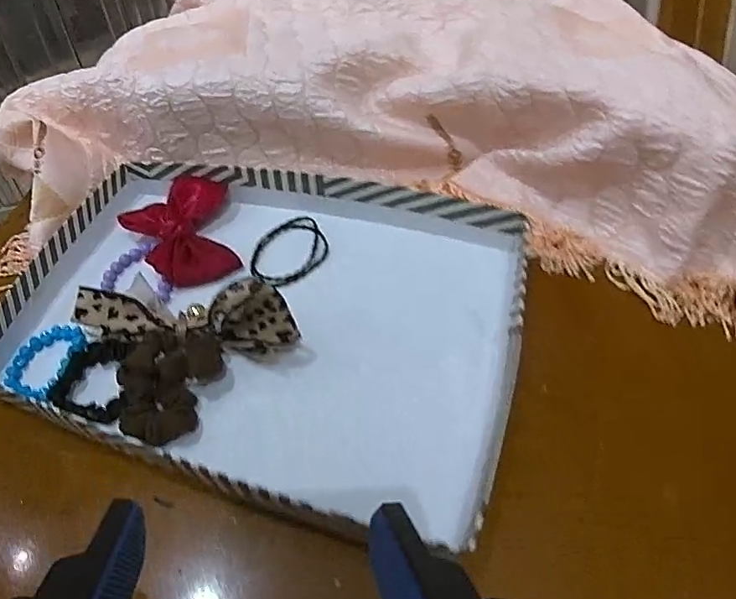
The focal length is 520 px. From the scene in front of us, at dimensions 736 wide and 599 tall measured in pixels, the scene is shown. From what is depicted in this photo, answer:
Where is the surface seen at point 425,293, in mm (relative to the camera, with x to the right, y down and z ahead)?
(37, -5, 333)

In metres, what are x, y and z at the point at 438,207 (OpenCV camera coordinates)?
(0.051, -0.064, 0.354)

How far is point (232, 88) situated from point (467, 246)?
210 millimetres

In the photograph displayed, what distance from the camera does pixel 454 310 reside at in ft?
1.061

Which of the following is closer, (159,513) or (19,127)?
(159,513)

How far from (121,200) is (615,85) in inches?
15.77

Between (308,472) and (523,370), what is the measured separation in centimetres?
14.2

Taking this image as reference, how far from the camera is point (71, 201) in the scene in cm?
38.0

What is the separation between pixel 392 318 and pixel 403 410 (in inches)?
2.56

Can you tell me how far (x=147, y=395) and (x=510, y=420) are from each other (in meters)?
0.202

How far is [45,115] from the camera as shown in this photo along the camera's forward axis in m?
0.397

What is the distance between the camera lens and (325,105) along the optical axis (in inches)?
14.67

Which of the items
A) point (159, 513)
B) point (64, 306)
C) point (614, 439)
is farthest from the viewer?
point (64, 306)

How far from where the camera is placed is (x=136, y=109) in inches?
14.97

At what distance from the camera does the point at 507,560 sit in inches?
8.69

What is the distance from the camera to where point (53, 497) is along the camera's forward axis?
9.30 inches

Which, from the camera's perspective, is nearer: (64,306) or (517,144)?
(64,306)

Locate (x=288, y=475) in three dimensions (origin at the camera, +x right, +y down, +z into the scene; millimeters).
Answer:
(-39, 89, 249)

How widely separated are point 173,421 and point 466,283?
0.667 ft

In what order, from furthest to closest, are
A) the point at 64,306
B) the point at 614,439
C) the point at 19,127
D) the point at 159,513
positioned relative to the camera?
the point at 19,127
the point at 64,306
the point at 614,439
the point at 159,513

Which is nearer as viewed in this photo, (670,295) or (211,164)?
(670,295)

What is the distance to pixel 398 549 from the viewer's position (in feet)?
0.313

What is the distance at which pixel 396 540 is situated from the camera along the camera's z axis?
0.098 m
